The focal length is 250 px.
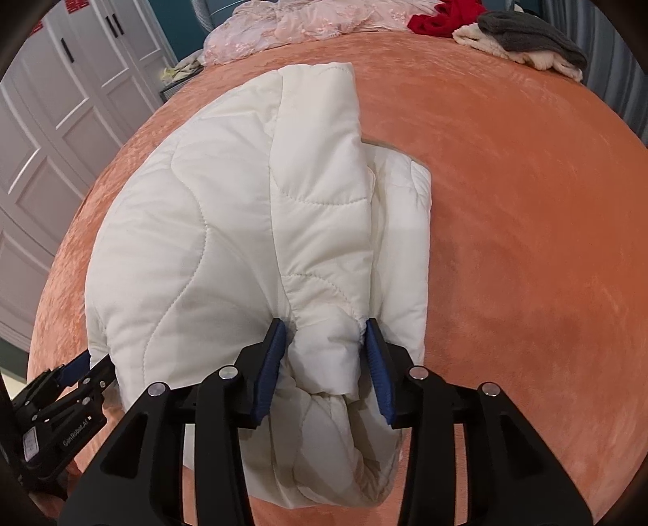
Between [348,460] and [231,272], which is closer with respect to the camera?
[348,460]

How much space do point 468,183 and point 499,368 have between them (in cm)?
15.5

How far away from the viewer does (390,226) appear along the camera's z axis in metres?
0.120

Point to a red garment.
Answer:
[445,15]

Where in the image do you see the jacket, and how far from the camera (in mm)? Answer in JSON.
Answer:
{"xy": [211, 226], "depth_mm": 117}

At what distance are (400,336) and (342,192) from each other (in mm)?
72

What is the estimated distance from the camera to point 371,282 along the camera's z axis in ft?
0.376

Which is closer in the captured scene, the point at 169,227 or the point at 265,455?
the point at 265,455

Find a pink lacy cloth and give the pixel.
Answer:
(292, 24)

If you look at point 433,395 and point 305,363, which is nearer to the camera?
point 433,395

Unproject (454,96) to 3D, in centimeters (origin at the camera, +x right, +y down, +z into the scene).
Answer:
(19.7, -25.0, 27.5)

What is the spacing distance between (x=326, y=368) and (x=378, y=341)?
0.025 meters

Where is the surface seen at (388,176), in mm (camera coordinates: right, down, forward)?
(35, -46, 126)

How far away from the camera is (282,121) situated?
128 mm

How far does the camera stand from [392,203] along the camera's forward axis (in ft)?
0.397

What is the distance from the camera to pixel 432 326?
0.138 metres

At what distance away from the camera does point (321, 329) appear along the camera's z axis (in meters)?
0.104

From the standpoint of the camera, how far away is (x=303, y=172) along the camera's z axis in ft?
0.378

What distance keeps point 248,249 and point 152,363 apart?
0.255ft

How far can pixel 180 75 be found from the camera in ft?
3.548
